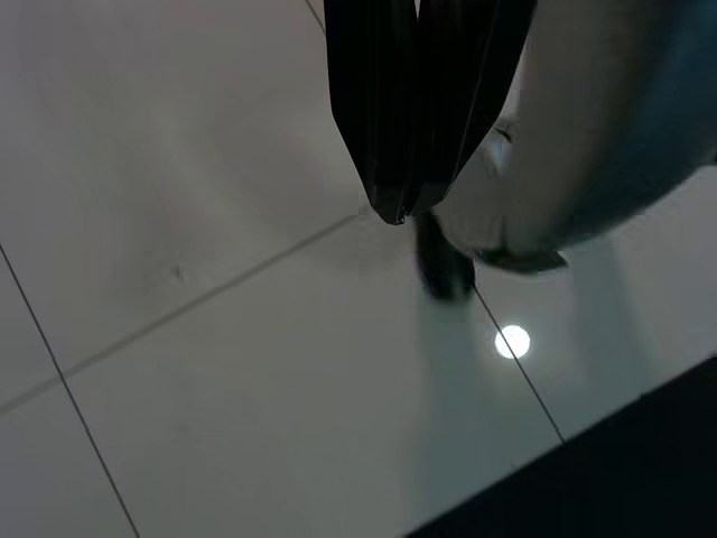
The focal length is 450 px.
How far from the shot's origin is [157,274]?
664 mm

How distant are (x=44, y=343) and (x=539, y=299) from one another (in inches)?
28.33

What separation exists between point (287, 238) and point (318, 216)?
0.055 m

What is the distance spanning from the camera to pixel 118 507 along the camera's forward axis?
2.061ft

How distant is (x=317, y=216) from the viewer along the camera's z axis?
646mm

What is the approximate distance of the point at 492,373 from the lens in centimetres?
61.1

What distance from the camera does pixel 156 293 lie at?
65.7cm

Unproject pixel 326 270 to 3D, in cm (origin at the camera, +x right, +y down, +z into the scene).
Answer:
(-4.6, -0.8, 63.4)

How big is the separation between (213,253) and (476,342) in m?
0.400

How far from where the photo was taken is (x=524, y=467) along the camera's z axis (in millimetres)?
595

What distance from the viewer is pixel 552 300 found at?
612mm

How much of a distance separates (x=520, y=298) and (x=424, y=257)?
5.67 inches

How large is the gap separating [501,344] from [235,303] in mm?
377

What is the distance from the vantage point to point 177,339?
0.643m

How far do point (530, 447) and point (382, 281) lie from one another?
0.986 feet

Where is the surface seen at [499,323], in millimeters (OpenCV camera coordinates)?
(192, 64, 614)

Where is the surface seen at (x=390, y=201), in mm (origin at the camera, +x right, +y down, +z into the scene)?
(6, -15, 91)

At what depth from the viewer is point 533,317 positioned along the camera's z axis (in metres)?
0.612
